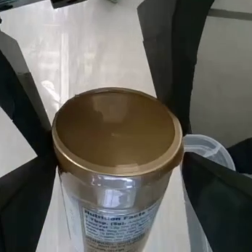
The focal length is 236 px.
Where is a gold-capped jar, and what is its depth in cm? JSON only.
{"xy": [116, 146], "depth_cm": 10.4}
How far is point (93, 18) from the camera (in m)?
0.420
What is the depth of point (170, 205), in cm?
35.3
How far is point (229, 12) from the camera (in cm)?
161.3
